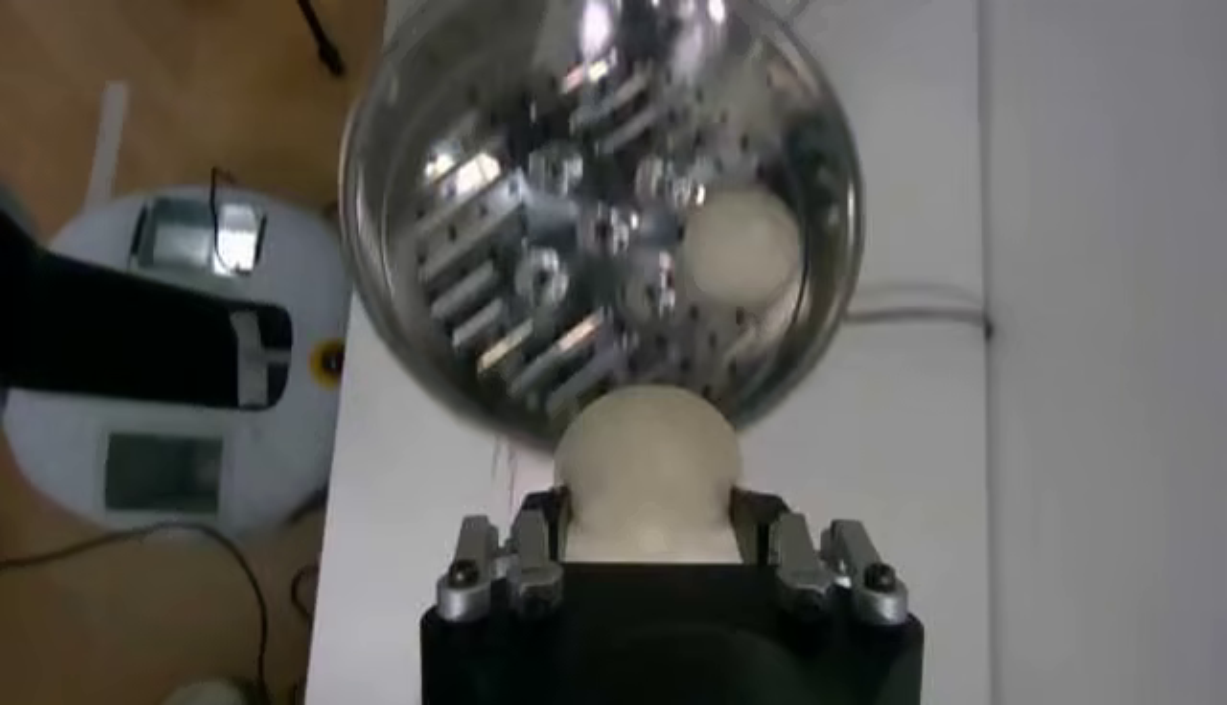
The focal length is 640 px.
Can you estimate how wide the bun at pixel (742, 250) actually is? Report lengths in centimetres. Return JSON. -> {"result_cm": 8}
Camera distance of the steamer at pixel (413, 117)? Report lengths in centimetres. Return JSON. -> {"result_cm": 41}
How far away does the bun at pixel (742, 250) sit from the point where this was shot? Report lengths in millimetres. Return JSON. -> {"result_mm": 392}
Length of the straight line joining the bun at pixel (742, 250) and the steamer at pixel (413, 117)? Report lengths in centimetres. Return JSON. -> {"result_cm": 23}
